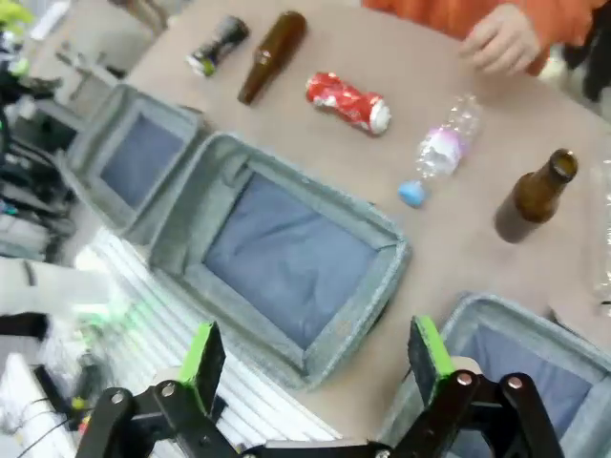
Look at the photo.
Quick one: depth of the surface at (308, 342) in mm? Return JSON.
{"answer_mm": 437}
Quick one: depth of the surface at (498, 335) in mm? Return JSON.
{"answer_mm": 365}
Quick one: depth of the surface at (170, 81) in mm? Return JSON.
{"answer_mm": 656}
